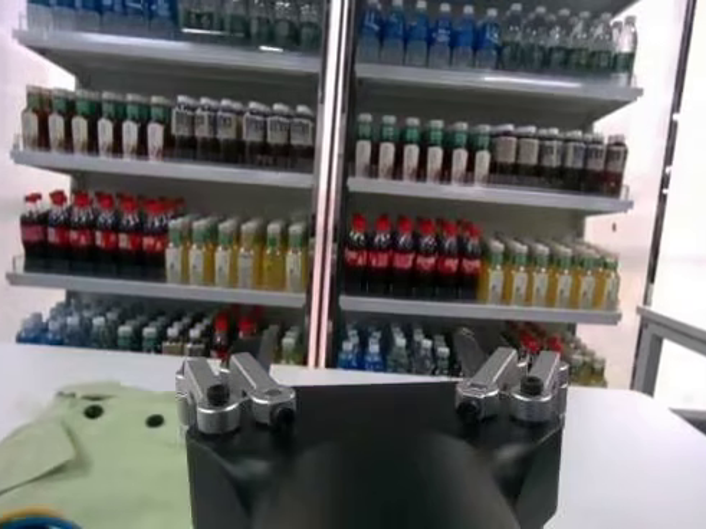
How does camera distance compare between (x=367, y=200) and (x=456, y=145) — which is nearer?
(x=456, y=145)

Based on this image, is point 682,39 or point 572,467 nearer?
point 572,467

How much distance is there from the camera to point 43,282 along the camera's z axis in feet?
4.720

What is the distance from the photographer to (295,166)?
148.1 cm

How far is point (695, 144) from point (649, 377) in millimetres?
1279

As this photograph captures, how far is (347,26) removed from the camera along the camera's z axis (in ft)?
4.281

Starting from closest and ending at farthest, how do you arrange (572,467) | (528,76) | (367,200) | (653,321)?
(572,467) → (653,321) → (528,76) → (367,200)

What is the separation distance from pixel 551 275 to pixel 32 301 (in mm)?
2036

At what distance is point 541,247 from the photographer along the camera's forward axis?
1.439m

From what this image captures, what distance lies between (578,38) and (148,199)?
1.463 m

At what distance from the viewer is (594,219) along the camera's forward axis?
1.734 m

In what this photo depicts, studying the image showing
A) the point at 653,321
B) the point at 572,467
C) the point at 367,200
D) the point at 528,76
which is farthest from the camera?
the point at 367,200

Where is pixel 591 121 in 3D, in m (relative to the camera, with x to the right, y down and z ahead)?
(0.871, -0.522, 1.695)

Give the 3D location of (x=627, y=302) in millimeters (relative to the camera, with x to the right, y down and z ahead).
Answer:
(861, 119, 1444)

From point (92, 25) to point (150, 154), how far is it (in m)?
0.418

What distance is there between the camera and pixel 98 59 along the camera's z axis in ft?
5.003

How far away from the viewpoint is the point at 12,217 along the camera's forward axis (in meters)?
2.160

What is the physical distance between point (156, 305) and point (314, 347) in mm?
663

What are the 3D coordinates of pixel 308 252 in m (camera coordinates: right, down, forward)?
(-0.133, -0.037, 1.460)

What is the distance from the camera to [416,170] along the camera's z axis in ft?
4.764

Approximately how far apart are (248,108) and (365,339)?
0.817m

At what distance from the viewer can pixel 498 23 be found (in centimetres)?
143.9
